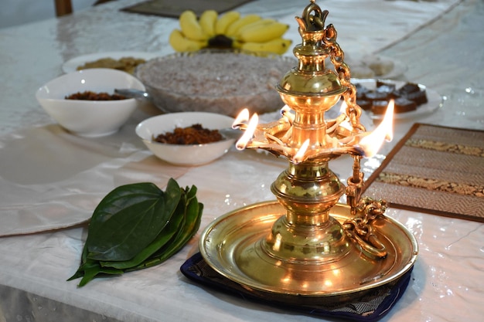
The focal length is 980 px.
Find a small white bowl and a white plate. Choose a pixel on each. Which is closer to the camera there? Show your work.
Small white bowl: at (89, 109), depth ≈ 141.1 cm
White plate: at (99, 55), depth ≈ 179.7 cm
Comparison: 141.1 < 179.7
Closer: small white bowl
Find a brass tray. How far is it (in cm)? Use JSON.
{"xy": [295, 281], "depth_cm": 101.1}
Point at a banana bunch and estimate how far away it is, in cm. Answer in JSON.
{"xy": [229, 33], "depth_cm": 187.5}
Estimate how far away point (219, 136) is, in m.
1.359
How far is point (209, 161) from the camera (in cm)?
134.5
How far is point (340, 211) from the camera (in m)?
1.126
